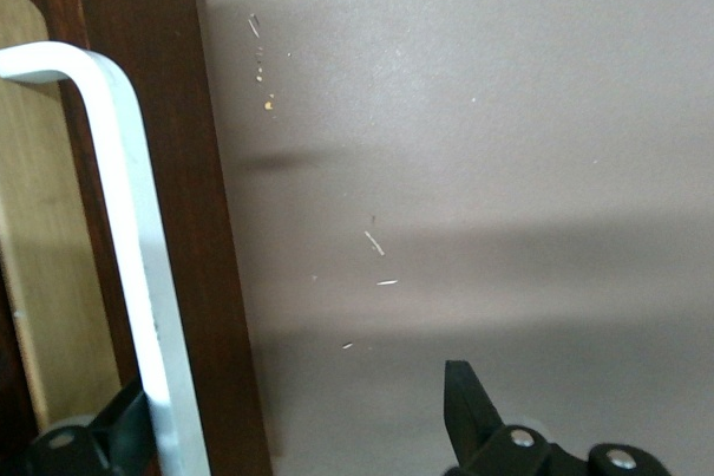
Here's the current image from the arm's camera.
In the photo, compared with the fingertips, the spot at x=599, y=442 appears lower.
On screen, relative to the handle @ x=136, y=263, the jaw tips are lower.
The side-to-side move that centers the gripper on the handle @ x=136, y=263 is 4 cm to the left.
